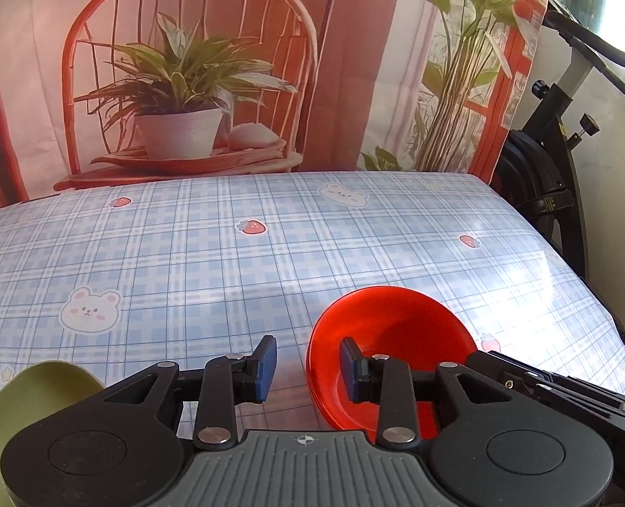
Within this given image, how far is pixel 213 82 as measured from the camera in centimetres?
40.9

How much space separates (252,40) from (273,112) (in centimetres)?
13.3

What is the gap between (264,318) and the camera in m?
0.254

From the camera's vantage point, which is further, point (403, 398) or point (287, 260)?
point (287, 260)

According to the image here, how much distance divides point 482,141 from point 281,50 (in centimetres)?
48.9

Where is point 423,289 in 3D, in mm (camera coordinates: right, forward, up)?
(112, 301, -36)

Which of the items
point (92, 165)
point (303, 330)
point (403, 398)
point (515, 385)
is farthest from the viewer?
point (92, 165)

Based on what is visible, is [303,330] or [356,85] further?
[356,85]

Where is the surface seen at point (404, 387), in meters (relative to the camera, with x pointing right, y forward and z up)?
(0.026, 0.080, -0.037)

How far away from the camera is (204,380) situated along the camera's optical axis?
0.266 feet

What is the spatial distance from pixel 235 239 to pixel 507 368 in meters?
0.272

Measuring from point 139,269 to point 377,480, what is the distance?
0.291m

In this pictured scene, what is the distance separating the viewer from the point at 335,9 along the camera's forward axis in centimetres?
37.2

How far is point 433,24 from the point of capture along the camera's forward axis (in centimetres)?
41.4

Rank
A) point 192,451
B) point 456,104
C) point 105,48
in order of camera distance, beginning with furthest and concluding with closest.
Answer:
point 456,104
point 105,48
point 192,451

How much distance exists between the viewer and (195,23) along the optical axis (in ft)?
1.094

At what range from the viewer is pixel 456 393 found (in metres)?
0.072

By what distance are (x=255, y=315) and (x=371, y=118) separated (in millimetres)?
446

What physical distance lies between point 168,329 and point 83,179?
1.344 ft

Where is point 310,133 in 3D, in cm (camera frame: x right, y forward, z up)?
(-0.3, 53.8, 21.7)

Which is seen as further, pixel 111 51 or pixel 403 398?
pixel 111 51

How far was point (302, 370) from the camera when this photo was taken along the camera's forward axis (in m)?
0.225

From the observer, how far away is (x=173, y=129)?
439 mm
